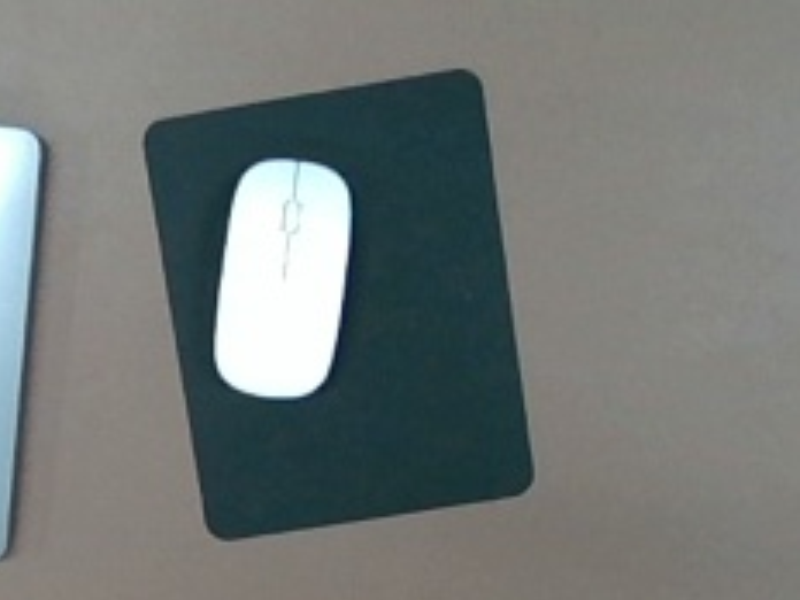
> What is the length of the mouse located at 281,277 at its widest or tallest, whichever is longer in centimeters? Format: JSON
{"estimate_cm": 11.3}
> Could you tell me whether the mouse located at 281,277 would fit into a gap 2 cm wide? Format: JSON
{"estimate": false}
